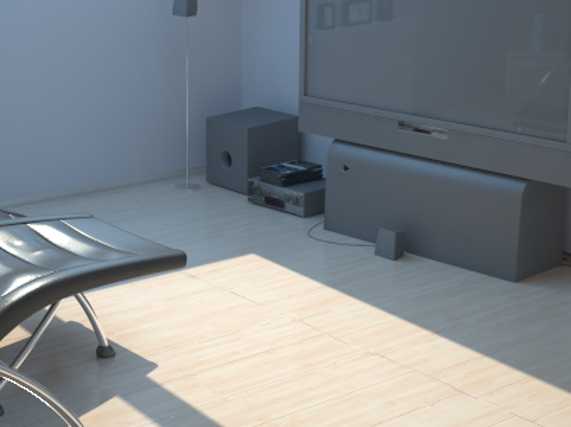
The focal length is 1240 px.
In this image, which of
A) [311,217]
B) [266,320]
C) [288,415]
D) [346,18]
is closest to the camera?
[288,415]

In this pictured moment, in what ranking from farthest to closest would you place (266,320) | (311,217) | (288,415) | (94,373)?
(311,217) > (266,320) > (94,373) > (288,415)

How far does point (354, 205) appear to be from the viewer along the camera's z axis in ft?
21.1

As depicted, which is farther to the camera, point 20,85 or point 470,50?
point 20,85

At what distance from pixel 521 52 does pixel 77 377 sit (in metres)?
2.47

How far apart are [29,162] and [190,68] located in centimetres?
121

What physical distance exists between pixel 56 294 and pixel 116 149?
3883mm

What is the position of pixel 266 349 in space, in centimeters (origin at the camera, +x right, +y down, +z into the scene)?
(-8, 54, 495)

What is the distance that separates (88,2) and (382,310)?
9.07 ft

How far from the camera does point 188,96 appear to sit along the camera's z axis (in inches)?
300

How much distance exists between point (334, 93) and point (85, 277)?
3073 millimetres

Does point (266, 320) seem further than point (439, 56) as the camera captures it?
No

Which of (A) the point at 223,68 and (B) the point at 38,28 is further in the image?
(A) the point at 223,68

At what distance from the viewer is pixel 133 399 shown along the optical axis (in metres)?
4.48

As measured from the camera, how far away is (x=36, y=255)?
385 cm

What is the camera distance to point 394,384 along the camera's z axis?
464 cm

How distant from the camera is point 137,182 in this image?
24.6ft

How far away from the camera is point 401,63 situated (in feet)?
20.0

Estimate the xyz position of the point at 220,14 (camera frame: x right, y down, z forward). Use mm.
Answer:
(-404, -1243, 7643)

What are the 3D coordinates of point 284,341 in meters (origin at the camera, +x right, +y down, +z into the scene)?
(0.00, 0.52, 5.04)

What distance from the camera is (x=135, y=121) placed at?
740 centimetres

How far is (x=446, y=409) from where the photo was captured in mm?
4437

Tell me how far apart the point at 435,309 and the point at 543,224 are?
0.81 m
